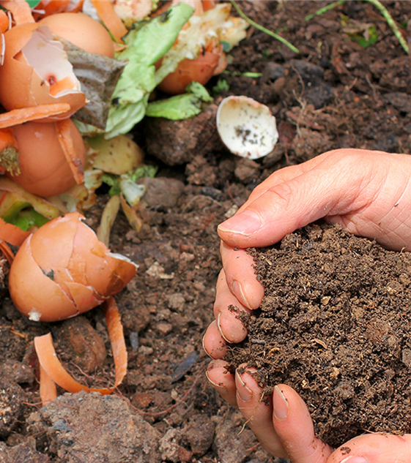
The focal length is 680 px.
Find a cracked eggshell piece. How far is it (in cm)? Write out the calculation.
Position in the image: (64, 270)
Edge pixels: (9, 287), (126, 257)
Span in the image = sqrt((126 - 9)^2 + (287 - 257)^2) = 121 px
True span ≈ 4.8 cm
Distance = focal length * true span / span in the image = 680 * 4.8 / 121 = 27.0 cm
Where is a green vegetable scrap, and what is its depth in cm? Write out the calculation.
Position in the image: (181, 104)
Edge pixels: (146, 115), (209, 95)
Span in the image = sqrt((209 - 146)^2 + (115 - 95)^2) = 66 px
True span ≈ 3.3 cm
Distance = focal length * true span / span in the image = 680 * 3.3 / 66 = 34.0 cm
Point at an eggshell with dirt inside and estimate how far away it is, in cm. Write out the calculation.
Position in the image: (246, 127)
Edge pixels: (223, 99), (269, 152)
Span in the image = sqrt((269 - 223)^2 + (152 - 99)^2) = 70 px
True span ≈ 3.6 cm
Distance = focal length * true span / span in the image = 680 * 3.6 / 70 = 35.0 cm
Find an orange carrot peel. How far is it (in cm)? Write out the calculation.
Position in the image: (63, 374)
Edge pixels: (40, 382), (123, 333)
Span in the image = sqrt((123 - 40)^2 + (382 - 333)^2) = 96 px
True span ≈ 3.8 cm
Distance = focal length * true span / span in the image = 680 * 3.8 / 96 = 26.9 cm
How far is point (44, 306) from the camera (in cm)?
26.8
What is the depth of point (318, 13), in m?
0.397
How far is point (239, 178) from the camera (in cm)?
33.6
